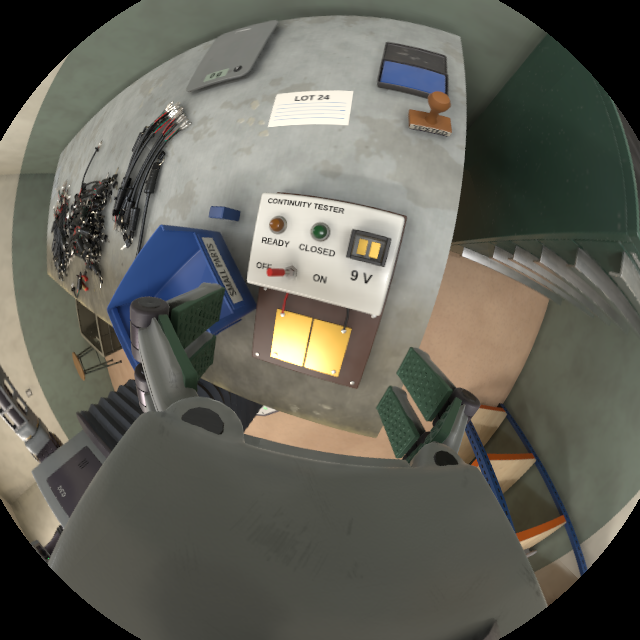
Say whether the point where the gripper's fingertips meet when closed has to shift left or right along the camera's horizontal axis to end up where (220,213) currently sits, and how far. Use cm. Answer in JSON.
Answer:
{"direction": "left", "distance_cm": 12.9}

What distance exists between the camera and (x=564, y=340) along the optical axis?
2.118ft

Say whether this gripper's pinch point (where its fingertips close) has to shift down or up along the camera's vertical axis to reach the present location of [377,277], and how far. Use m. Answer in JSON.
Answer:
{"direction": "up", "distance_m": 0.065}

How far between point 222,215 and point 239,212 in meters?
0.041

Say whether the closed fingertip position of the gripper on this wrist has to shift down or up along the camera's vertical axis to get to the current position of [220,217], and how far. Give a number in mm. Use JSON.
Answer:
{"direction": "up", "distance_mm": 161}

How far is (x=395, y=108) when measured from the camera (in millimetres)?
204

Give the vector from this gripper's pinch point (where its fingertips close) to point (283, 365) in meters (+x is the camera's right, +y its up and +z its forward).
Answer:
(-0.052, -0.051, 0.215)

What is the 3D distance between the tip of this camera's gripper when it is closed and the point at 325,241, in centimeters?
13.8

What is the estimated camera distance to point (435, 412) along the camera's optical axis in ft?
0.291

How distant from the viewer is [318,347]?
317 mm

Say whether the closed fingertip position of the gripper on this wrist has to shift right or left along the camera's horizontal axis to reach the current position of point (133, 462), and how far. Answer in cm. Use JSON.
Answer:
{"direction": "left", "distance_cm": 2.0}

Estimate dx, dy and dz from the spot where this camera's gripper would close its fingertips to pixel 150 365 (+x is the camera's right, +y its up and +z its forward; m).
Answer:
(-0.039, 0.009, -0.081)

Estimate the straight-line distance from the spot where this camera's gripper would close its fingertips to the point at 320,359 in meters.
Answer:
0.198

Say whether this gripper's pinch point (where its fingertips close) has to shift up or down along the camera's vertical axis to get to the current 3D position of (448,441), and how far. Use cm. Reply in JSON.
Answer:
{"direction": "down", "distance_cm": 1.7}

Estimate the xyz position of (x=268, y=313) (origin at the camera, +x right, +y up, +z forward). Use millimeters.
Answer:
(-76, 10, 322)

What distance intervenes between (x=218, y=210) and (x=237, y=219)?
0.134ft

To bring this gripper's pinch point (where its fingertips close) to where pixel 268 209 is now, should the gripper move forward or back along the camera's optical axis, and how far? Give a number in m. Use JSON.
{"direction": "forward", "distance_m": 0.093}

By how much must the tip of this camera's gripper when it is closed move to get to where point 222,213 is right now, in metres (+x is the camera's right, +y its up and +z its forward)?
(-0.126, 0.166, 0.128)

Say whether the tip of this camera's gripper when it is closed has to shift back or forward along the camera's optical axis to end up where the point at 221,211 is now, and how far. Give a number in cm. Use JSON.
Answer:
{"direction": "forward", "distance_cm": 12.7}
